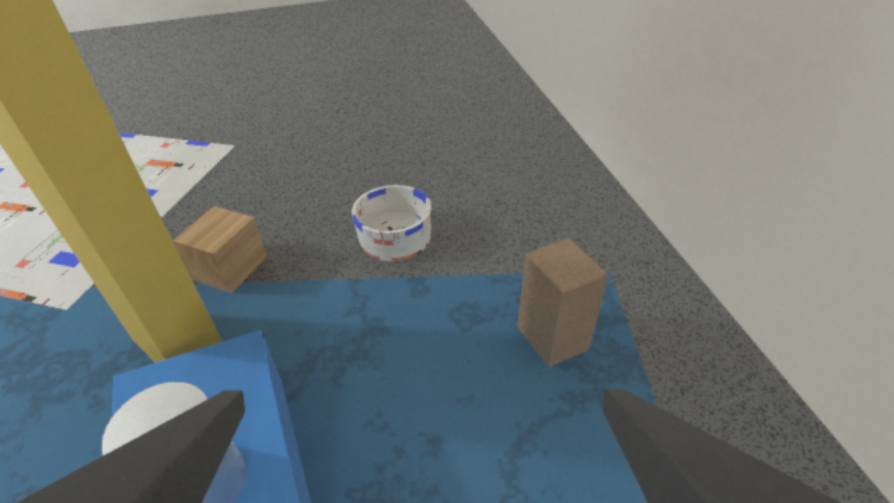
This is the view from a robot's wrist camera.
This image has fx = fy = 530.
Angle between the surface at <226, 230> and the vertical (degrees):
89 degrees
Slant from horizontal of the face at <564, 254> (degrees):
0 degrees
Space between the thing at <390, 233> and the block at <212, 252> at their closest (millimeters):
63 millimeters
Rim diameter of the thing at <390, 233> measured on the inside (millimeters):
50 millimeters
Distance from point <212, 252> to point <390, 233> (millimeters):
110 millimeters
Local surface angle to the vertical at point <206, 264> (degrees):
0 degrees
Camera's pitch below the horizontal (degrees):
41 degrees
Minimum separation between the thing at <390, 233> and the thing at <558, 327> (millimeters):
89 millimeters
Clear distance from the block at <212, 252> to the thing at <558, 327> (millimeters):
180 millimeters
